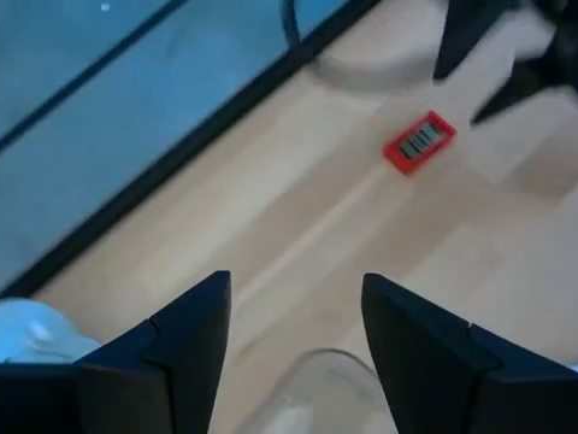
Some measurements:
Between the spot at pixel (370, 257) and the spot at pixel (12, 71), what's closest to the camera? spot at pixel (370, 257)
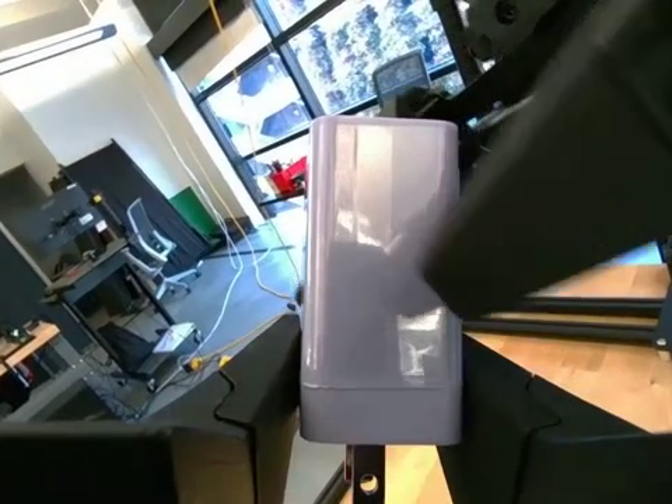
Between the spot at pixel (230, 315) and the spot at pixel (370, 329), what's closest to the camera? spot at pixel (370, 329)
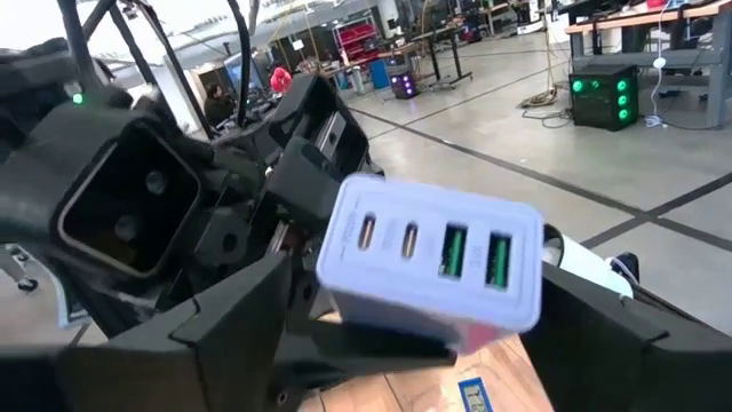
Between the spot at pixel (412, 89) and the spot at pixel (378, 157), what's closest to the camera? spot at pixel (378, 157)
